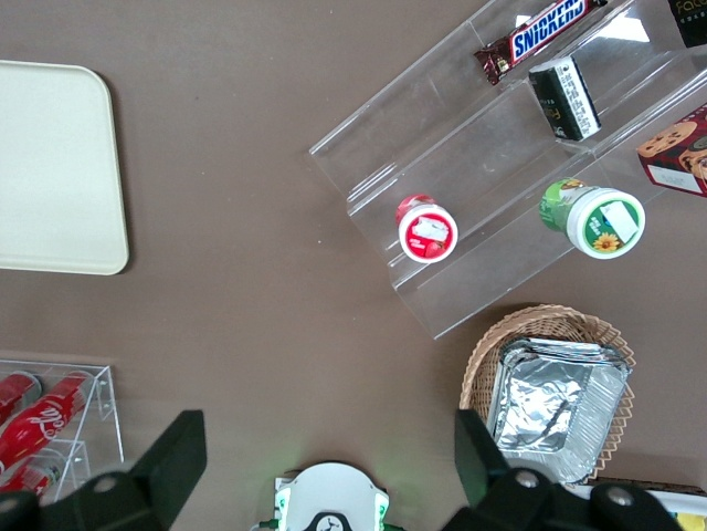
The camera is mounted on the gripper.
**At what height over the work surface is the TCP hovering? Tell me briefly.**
The tips are 42.8 cm up.

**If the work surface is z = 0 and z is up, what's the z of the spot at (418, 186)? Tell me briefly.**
It's 8.3 cm up.

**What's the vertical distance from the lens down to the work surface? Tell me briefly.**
It's 55.7 cm up.

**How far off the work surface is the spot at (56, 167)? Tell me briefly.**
It's 0.0 cm up.

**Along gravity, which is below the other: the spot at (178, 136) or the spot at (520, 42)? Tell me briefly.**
The spot at (178, 136) is lower.

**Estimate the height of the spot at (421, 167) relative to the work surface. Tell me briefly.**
It's 8.2 cm up.

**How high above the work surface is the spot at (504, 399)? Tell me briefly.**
Its height is 7.8 cm.

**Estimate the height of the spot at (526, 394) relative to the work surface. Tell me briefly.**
It's 5.4 cm up.

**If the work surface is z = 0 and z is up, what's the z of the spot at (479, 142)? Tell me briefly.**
Its height is 8.0 cm.

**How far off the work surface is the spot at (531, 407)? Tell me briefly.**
Its height is 5.2 cm.

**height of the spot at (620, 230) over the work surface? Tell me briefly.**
It's 23.1 cm up.

